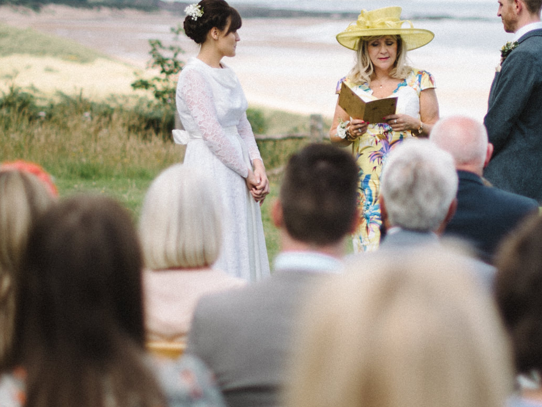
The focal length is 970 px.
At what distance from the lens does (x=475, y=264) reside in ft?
10.7

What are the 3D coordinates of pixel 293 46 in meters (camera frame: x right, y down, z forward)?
(1.48, -10.30, 63.42)

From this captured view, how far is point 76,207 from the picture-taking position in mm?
2418

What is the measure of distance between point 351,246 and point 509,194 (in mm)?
4883

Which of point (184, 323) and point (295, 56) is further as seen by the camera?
point (295, 56)

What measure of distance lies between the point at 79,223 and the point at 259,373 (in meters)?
0.78

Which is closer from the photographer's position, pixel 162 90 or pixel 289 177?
pixel 289 177

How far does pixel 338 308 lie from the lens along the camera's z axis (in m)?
1.37

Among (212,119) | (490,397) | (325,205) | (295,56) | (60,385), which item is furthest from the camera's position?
(295,56)

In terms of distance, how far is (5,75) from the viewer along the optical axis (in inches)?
1009

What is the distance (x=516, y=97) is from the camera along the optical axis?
20.3 feet

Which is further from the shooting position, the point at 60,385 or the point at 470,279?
the point at 60,385

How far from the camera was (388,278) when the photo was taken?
1.37 m

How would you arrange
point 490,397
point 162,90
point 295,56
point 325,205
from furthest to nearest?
point 295,56 → point 162,90 → point 325,205 → point 490,397

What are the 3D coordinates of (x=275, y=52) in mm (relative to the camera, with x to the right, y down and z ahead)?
(309, -8853, 56928)

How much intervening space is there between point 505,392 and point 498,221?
2827mm

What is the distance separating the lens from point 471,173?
430 centimetres

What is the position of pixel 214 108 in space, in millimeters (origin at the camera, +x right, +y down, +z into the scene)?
(-368, -624, 6420)

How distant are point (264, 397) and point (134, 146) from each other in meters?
11.9

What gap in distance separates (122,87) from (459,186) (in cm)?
2273

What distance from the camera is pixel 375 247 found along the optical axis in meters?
6.25

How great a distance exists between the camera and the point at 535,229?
1.99 metres

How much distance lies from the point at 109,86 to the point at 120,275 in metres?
24.3
